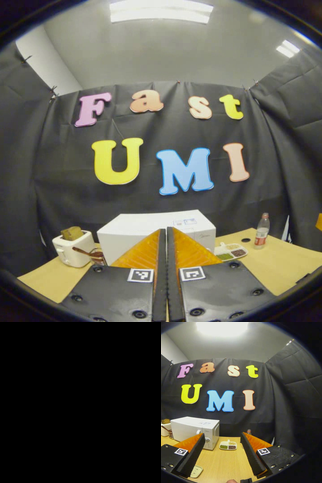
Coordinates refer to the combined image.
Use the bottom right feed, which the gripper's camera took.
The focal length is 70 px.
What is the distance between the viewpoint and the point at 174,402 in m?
0.689

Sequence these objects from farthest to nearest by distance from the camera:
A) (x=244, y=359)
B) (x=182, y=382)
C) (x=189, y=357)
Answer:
(x=189, y=357), (x=244, y=359), (x=182, y=382)

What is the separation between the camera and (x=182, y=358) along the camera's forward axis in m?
1.463

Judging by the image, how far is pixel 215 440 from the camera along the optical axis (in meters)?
0.487

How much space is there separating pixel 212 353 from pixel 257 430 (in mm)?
2828

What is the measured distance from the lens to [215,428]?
49.3 cm

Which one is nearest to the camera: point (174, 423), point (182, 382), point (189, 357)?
point (174, 423)

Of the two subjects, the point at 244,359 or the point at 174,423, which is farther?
the point at 244,359

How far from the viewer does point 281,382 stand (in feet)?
2.698

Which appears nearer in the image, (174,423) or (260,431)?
(174,423)

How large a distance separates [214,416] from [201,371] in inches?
32.11

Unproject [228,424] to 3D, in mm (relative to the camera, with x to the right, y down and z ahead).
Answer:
(-143, 314, 833)

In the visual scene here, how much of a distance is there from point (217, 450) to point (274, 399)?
0.940m

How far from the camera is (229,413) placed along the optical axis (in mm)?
865

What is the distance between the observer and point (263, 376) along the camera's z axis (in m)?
1.036

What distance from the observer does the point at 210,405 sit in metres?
0.831

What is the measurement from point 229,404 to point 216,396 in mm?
206

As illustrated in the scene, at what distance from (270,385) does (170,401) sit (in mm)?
1544

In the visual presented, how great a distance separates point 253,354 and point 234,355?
65.3 cm

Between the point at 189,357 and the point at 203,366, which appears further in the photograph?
the point at 189,357

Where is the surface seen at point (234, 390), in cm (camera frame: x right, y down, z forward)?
(-8.5, -17.0, 92.1)

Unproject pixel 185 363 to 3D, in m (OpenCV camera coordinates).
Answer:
(-0.990, -0.866, 0.846)

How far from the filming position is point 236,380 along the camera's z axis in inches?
37.60
